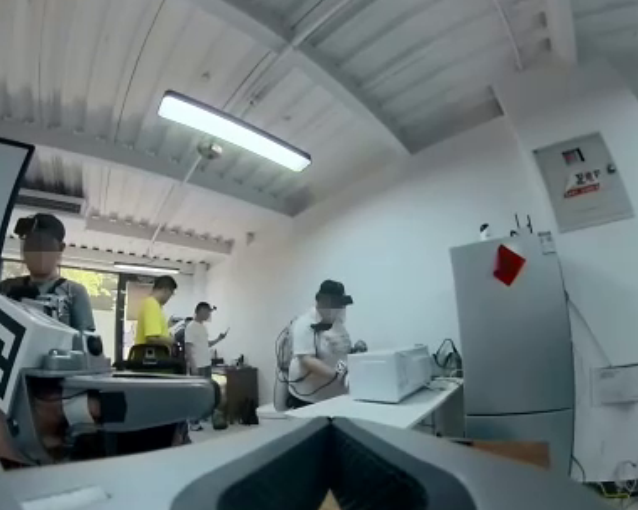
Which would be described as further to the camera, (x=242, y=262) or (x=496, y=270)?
(x=242, y=262)

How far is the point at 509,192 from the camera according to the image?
61.97 inches

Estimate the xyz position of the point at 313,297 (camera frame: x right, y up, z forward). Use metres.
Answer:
(-0.069, -0.481, 2.825)

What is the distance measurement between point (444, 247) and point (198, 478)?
209.6 cm

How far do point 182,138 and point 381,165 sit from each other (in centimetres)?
195.4

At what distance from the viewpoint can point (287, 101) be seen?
6.401 ft

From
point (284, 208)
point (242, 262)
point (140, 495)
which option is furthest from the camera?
point (242, 262)

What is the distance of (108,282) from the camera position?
13.607 ft

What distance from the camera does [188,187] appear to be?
2599 mm

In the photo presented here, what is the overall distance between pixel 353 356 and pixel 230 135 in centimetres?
168.7

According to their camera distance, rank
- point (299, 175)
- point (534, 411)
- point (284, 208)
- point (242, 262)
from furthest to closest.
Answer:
point (242, 262)
point (284, 208)
point (299, 175)
point (534, 411)

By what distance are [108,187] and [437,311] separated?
12.463 ft

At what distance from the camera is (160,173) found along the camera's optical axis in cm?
233.6

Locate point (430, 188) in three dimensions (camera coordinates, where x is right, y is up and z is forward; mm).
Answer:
(951, 591, 2071)

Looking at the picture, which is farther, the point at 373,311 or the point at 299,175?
the point at 299,175

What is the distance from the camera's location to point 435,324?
1793 millimetres

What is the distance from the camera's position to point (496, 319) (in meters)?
0.997

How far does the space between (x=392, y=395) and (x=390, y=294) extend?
115.5 centimetres

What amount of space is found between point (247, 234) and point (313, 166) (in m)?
1.979

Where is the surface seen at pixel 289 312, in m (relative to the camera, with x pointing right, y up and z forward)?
(-0.369, -0.713, 3.075)

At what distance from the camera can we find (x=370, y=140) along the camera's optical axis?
2.376 meters

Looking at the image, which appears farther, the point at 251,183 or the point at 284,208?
the point at 284,208

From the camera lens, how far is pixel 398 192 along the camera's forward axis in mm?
2312
